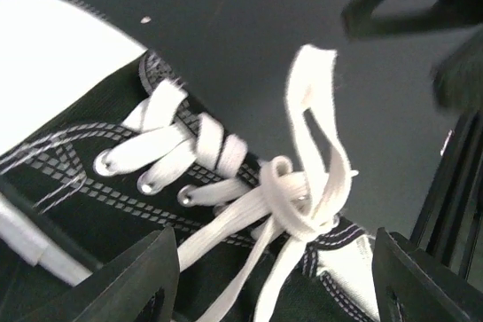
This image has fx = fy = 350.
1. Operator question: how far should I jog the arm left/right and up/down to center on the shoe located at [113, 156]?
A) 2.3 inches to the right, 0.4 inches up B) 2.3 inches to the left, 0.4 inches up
B) 2.3 inches to the left, 0.4 inches up
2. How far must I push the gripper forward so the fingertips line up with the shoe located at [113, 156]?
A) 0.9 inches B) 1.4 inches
B) 1.4 inches
